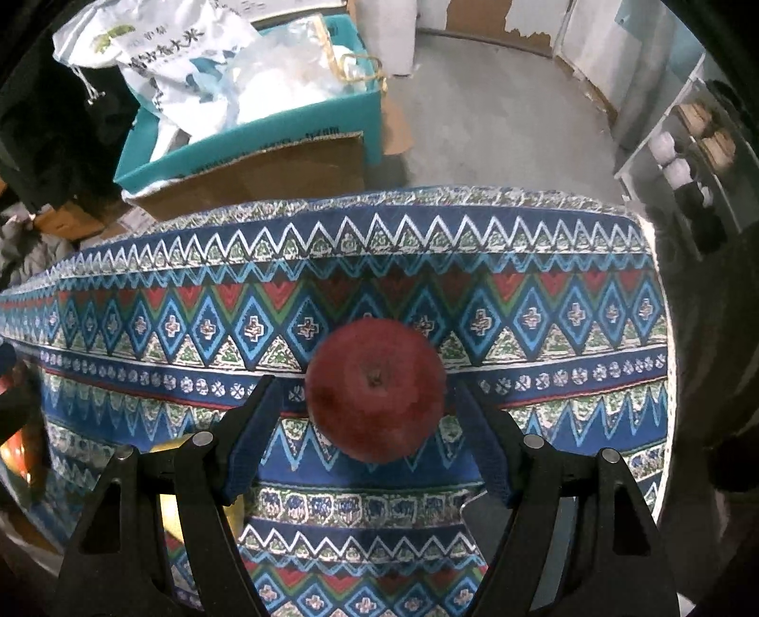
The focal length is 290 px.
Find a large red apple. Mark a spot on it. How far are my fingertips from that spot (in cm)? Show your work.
Where the fingertips would meet: pixel (369, 387), depth ≈ 12.9 cm
Large red apple: pixel (375, 378), depth ≈ 11.6 cm
Forward = object depth - fingertip depth = 11.6 - 12.9 = -1.3 cm
Right of the fingertips ≈ 0.2 cm
Down from the fingertips ≈ -0.8 cm
Total distance = √(forward² + right² + down²) = √((-1.3)² + 0.2² + (-0.8)²) = 1.5 cm
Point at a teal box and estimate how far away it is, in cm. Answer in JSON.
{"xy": [351, 112], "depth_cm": 26.4}
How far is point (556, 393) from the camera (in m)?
0.16
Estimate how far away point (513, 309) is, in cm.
17.1
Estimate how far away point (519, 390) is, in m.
0.16
